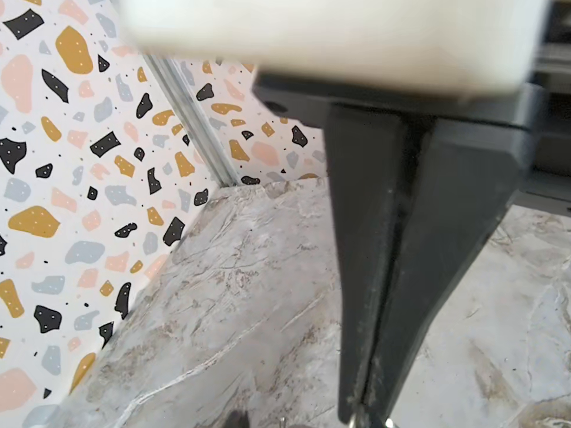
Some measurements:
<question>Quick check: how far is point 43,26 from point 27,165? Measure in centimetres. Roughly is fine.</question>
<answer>19 centimetres</answer>
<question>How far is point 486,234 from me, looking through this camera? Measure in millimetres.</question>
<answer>83 millimetres</answer>
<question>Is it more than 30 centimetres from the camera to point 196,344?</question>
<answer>yep</answer>
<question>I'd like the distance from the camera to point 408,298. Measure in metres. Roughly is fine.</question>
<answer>0.09 metres</answer>
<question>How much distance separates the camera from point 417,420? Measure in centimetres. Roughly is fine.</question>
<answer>35 centimetres</answer>
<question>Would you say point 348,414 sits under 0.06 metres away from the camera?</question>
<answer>nope</answer>
